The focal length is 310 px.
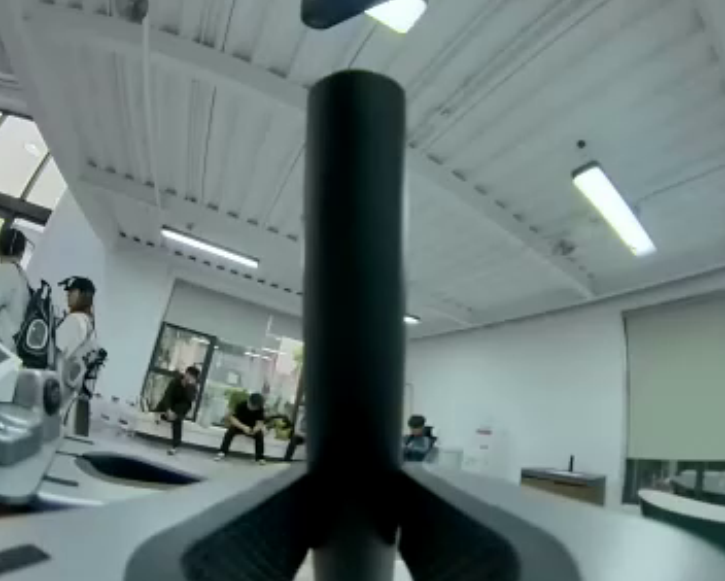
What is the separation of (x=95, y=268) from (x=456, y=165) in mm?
5136

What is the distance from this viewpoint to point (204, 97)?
6.080ft

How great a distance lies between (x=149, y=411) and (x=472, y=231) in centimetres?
503.0

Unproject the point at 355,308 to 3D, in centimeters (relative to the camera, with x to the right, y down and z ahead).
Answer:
(-0.2, 0.5, 9.6)

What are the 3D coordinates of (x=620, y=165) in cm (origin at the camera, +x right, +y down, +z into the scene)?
(177.3, -88.2, 170.9)

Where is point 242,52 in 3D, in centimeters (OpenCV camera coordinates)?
(-70.7, -141.8, 153.4)

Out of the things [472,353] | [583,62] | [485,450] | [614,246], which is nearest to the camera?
[583,62]

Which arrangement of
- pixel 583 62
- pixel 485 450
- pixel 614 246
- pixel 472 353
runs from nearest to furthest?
pixel 583 62 → pixel 614 246 → pixel 485 450 → pixel 472 353

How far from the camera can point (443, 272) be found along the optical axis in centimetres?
368.6

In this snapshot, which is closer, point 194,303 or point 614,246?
point 614,246

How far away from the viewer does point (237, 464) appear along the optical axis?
3.778 metres

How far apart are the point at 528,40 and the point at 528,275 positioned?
2631mm

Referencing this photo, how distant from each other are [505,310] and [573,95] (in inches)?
125.70

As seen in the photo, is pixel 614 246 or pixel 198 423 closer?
pixel 614 246

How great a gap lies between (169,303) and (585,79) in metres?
5.541

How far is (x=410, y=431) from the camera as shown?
3.914m

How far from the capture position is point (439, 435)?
452.4 centimetres

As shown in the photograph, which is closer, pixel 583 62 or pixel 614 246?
pixel 583 62

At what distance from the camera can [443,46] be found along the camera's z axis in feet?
4.492

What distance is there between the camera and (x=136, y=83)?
1.716 m

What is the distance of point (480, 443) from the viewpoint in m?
3.498

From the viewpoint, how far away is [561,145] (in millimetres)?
1727

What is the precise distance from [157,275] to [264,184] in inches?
119.61
